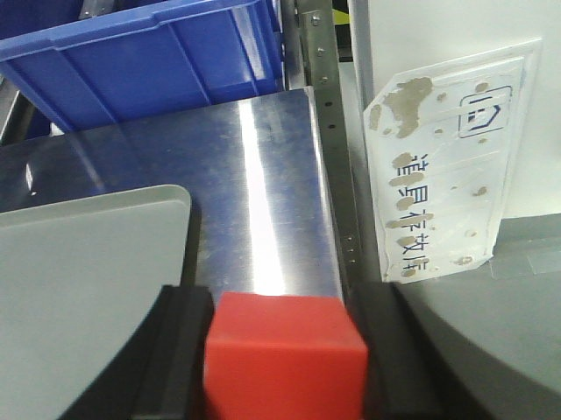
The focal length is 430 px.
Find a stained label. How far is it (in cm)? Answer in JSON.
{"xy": [438, 175], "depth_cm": 94.7}
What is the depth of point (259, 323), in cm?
9.7
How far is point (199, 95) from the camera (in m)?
0.572
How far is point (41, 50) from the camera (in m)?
0.507
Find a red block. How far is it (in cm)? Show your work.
Location: (284, 362)
Opposite edges: (205, 356), (367, 356)
Apparent size = 367 - 205 = 162 px
Actual size ≈ 3.3 cm
Distance from the camera = focal length · actual size / apparent size = 430 · 3.3 / 162 = 8.8 cm
